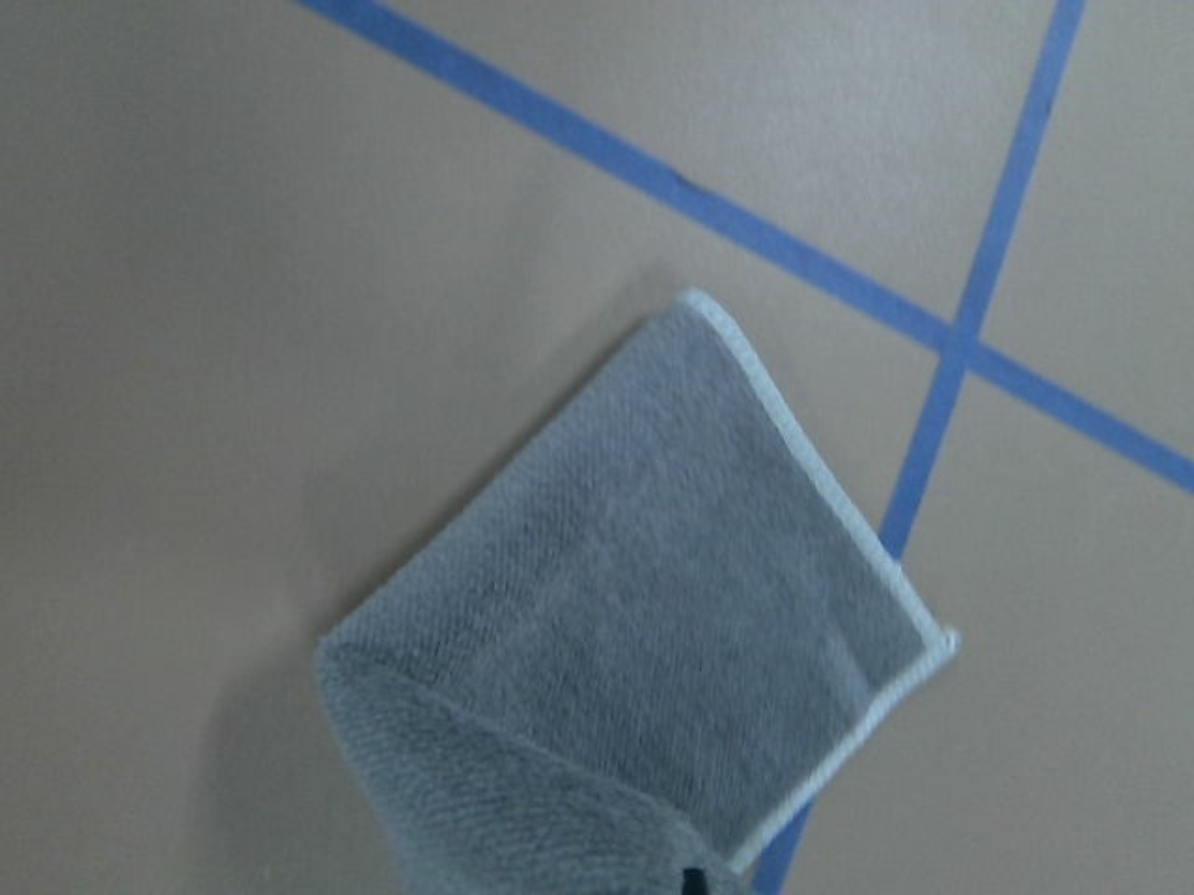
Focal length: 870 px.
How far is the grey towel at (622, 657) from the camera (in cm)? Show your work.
Real size ≈ 12.4 cm
Endpoints: (471, 503), (784, 822)
Apparent size = √((784 − 471)² + (822 − 503)²) = 447 px
Distance = focal length × real size / apparent size = 870 × 12.4 / 447 = 24.1 cm
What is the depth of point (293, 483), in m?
0.208
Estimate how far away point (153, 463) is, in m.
0.200
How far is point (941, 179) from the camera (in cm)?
26.0
